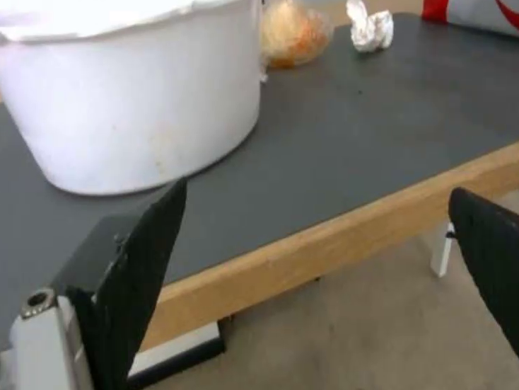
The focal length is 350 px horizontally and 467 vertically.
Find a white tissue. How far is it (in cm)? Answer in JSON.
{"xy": [372, 30], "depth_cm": 42.0}
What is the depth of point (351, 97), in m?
0.33
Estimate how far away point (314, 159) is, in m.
0.24
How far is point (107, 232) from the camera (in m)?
0.09
